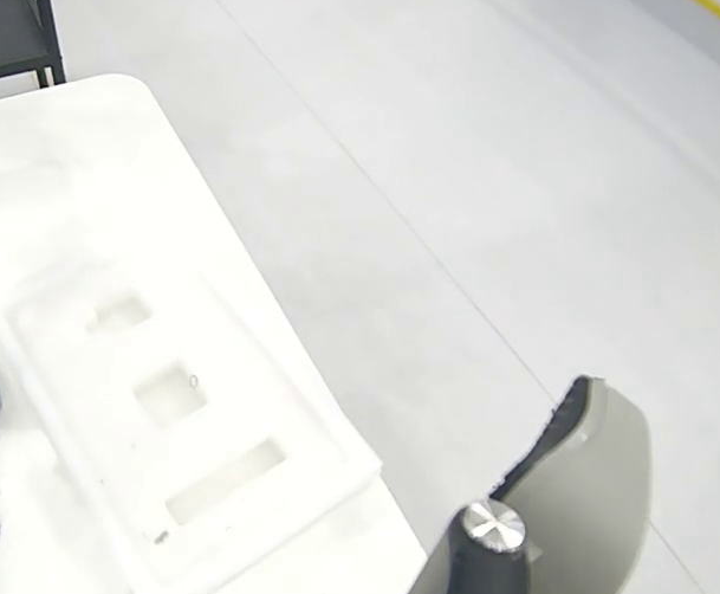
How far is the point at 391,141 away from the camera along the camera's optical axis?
171.7cm

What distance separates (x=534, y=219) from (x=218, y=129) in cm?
88.8

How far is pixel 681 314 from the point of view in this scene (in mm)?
1548

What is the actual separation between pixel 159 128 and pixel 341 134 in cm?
109.3

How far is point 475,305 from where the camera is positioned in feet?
4.703

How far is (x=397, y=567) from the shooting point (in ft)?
1.398

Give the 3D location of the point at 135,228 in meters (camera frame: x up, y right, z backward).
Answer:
(0.071, -0.226, -0.544)

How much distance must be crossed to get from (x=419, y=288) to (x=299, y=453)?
1.023m

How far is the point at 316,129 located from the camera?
1.681 meters

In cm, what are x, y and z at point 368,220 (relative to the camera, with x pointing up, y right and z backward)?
(19.1, 0.8, -151.8)

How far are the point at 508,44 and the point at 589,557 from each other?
2.251m

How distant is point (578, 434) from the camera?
91 mm

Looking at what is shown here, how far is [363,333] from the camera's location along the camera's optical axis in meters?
1.319

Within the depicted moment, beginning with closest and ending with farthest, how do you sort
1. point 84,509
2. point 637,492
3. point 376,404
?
point 637,492
point 84,509
point 376,404

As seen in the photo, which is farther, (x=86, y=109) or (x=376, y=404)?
(x=376, y=404)

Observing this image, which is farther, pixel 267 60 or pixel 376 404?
pixel 267 60

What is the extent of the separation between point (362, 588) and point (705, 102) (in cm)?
217.3

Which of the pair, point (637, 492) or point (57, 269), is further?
point (57, 269)

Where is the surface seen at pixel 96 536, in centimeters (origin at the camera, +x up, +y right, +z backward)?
(-18.1, -19.6, -37.6)

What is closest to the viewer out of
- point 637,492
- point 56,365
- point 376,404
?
point 637,492

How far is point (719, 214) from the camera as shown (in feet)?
5.881

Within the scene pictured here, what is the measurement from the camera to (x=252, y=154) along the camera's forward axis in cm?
157.1

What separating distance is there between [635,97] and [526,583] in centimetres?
223.7
